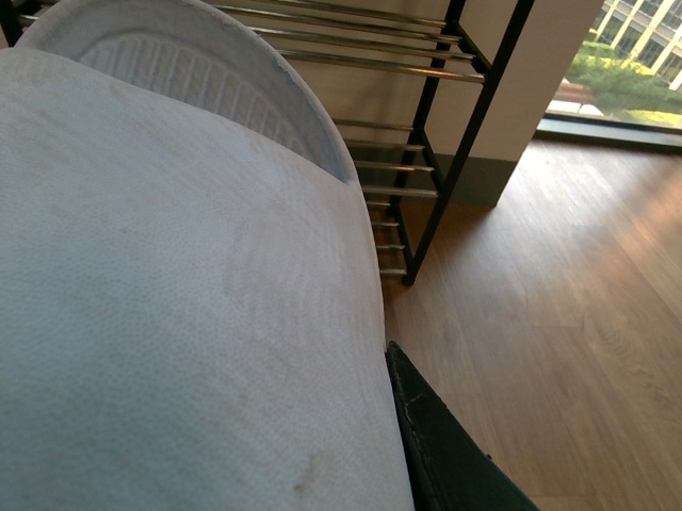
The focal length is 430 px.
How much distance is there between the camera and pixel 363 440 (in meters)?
0.065

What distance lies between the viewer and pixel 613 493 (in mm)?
533

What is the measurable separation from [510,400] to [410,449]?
60.6 cm

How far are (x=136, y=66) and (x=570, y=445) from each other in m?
0.662

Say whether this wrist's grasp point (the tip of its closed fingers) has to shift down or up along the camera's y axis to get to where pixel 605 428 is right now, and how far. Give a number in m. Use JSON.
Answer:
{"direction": "down", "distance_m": 0.216}

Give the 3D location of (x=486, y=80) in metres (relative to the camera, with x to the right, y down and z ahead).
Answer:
(0.163, -0.203, 0.474)

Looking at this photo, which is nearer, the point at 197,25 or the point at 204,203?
the point at 204,203

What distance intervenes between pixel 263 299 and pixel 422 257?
0.628 metres

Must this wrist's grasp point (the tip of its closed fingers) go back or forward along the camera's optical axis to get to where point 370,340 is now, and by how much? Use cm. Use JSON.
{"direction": "back", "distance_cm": 2.3}

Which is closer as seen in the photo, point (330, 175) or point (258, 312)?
point (258, 312)

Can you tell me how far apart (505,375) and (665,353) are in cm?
31.5

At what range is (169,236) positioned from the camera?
60 mm

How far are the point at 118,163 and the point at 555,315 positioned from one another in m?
0.781

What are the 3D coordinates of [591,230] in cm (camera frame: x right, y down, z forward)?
(55.4, -6.7, 93.1)

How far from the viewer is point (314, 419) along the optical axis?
0.062 meters

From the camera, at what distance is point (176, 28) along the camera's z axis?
9.4 cm

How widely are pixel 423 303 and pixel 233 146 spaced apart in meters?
0.649

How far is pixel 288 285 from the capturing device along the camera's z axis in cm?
6.5

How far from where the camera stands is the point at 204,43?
96mm

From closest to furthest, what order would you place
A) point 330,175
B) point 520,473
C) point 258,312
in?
point 258,312, point 330,175, point 520,473

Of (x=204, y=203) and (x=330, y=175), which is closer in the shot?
(x=204, y=203)

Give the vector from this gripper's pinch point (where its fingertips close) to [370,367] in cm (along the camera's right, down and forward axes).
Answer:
(-0.3, -0.4, -2.6)

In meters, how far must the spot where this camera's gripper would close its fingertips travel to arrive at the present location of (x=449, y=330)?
0.597

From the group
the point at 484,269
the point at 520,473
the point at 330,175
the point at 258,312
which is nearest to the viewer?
the point at 258,312

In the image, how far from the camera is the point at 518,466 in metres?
0.538

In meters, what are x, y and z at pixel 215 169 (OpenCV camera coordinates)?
(-0.020, -0.015, 0.068)

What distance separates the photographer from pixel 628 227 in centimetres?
97.1
